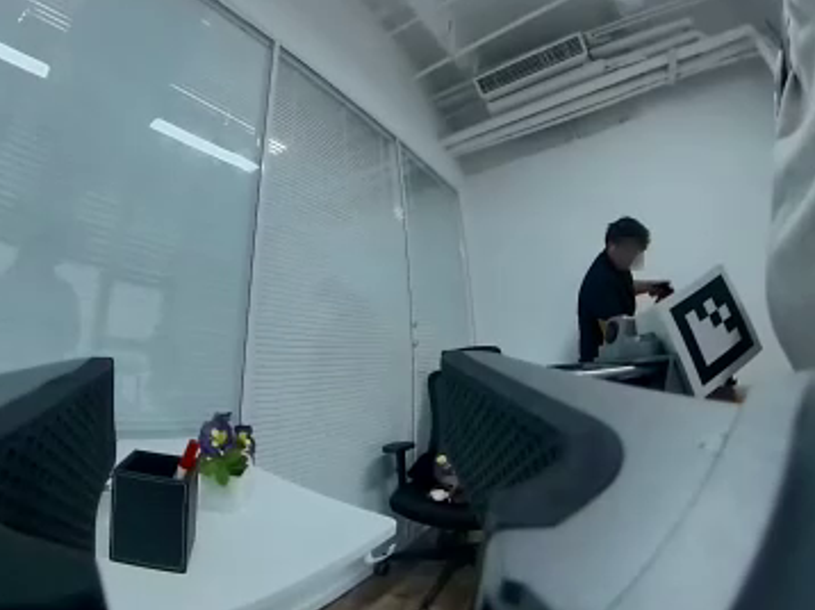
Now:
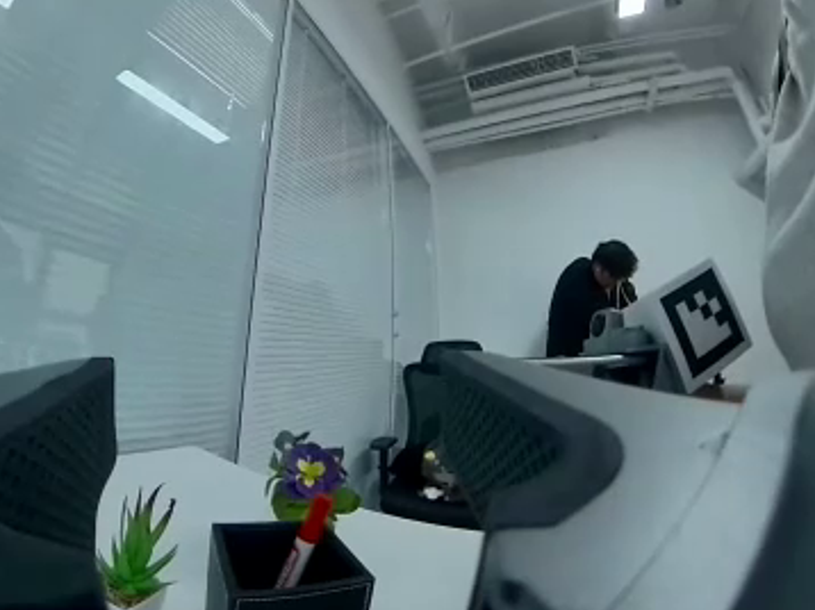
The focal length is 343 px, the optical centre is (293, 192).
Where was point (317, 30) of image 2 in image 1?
[307, 68]
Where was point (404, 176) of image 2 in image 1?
[423, 187]
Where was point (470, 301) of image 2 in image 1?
[502, 305]
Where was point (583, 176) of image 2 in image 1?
[614, 162]
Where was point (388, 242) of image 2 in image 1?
[402, 255]
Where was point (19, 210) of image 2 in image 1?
[57, 267]
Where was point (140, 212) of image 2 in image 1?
[146, 259]
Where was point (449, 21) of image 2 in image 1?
[452, 27]
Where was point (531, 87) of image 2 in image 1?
[544, 80]
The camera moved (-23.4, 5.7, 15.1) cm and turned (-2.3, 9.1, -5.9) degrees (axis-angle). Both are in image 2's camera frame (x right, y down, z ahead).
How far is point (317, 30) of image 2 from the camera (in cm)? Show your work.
Same point in image 1: (307, 68)
Lens distortion: too large to triangulate
Depth ≈ 150.6 cm
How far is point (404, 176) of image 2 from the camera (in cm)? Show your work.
Same point in image 1: (423, 187)
Lens distortion: small
Without the rotation = (423, 187) rotated by (2.3, -9.1, 5.9) degrees = (364, 184)
Shift in x = 364 − 404 = -40 px
Pixels from centre = 364 − 293 = 71 px
Depth = (focal length × move right − pixels from centre × move ahead) ÷ shift = (343 × (-23.4) − 71 × 15.1) ÷ (-40) = (-8026.2 − 1072.1) ÷ (-40) = -9098.3 ÷ (-40) = 227.5 cm
